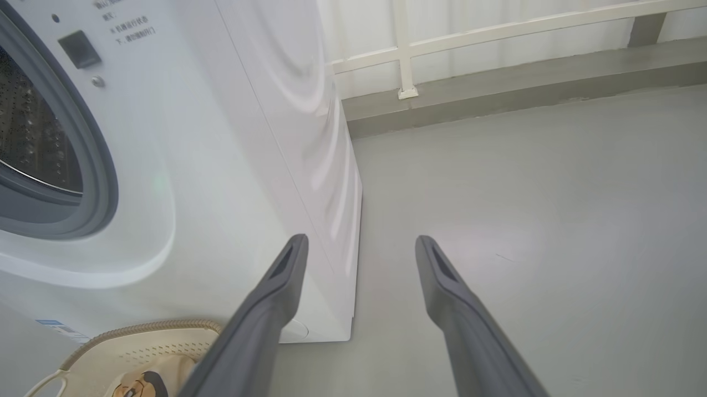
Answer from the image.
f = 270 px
Distance of pixel (x=539, y=113) from the lens? Answer in a sentence.

I'd estimate 890 mm.

Let me know how far beyond pixel (x=92, y=237) pixel (x=610, y=313) sits along the viewing direction. Answer in a sentence.

The gap is 54 mm.

What depth does the camera see pixel (x=162, y=313) at? Tell me briefly.

Estimated at 394 mm.

